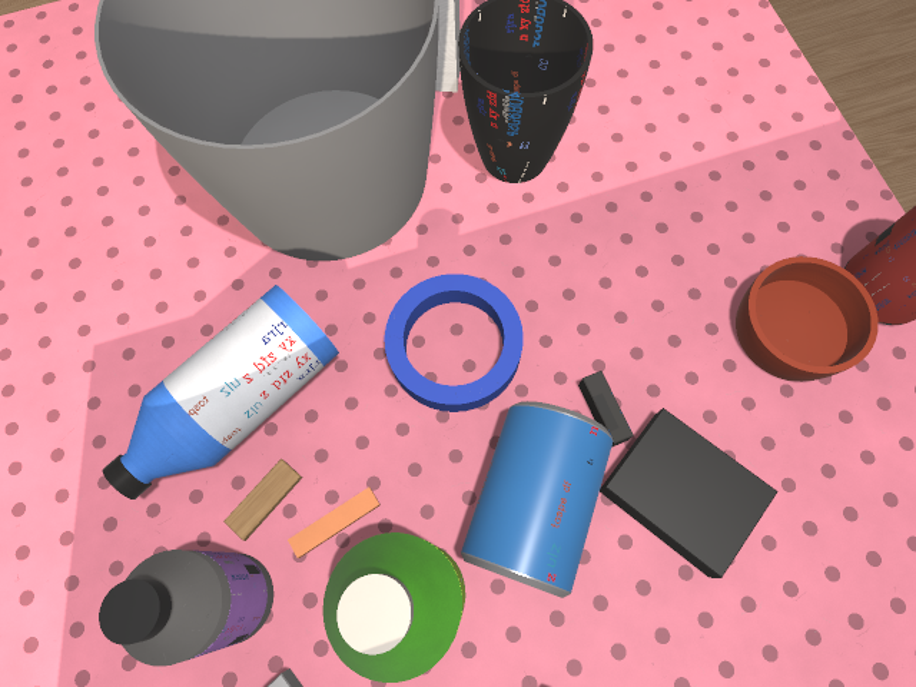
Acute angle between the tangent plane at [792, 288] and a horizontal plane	2°
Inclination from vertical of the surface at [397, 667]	29°
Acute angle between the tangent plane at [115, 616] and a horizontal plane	0°
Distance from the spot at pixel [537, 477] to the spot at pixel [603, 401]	10cm
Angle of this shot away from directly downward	19°
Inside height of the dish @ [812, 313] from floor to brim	3cm
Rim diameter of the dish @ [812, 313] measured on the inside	8cm
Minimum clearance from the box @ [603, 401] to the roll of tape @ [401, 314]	5cm
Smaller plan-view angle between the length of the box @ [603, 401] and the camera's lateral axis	68°
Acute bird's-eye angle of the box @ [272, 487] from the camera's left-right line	50°
